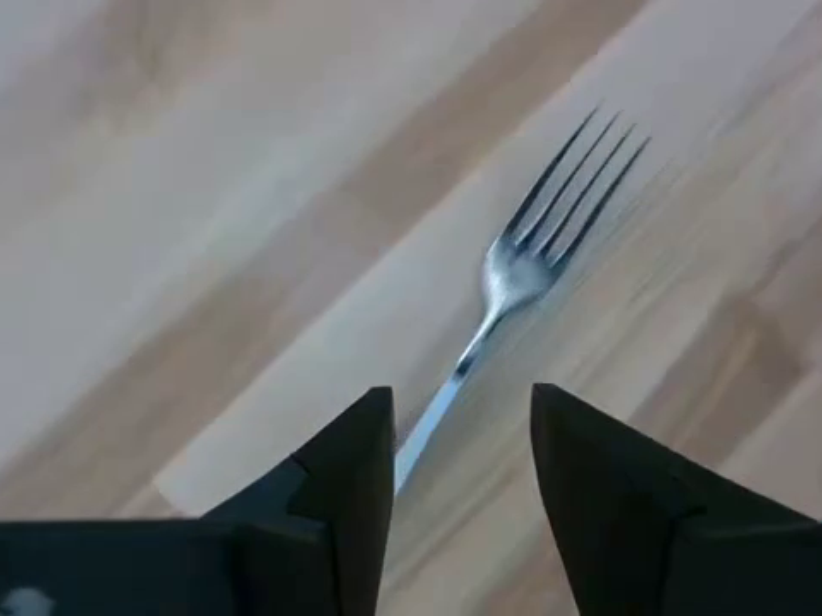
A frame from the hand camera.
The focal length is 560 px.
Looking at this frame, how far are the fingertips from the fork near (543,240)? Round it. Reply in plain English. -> roughly 10 centimetres
